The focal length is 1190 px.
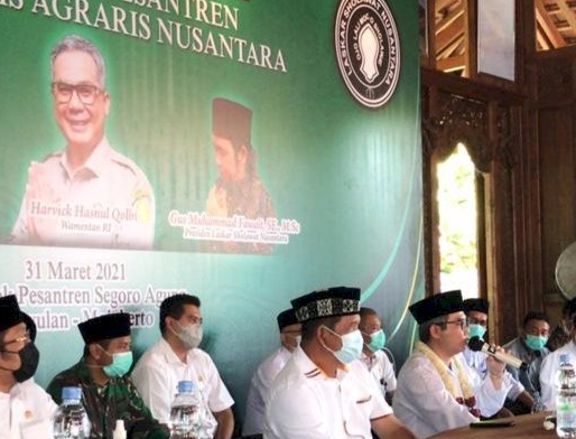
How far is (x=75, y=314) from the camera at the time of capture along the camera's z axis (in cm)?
600

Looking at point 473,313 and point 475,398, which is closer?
point 475,398

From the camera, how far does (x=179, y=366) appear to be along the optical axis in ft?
20.5

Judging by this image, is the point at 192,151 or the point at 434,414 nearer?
the point at 434,414

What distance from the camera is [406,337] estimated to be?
846 cm

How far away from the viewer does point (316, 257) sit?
25.2ft

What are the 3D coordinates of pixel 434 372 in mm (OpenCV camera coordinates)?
(617, 646, 5015)

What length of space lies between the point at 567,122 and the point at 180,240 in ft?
18.7

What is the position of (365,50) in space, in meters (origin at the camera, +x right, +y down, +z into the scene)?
(0.55, -1.18, 8.30)

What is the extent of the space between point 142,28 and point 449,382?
2685mm

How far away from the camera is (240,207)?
7.11 meters

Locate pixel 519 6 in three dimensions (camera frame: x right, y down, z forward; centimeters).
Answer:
(221, -204, 1128)

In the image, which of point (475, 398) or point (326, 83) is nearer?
point (475, 398)

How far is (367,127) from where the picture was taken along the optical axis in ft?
27.1

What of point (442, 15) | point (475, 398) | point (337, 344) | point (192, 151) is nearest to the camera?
point (337, 344)

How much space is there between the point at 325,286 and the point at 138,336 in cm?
176

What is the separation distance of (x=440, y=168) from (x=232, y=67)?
3.44 m

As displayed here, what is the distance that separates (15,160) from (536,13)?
6941 millimetres

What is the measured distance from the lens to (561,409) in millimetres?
4392

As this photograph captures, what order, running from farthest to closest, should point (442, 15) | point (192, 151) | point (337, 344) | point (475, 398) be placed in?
point (442, 15) → point (192, 151) → point (475, 398) → point (337, 344)

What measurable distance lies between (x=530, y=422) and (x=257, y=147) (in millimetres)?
2993

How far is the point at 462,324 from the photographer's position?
17.0 feet

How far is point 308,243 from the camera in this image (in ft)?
25.0
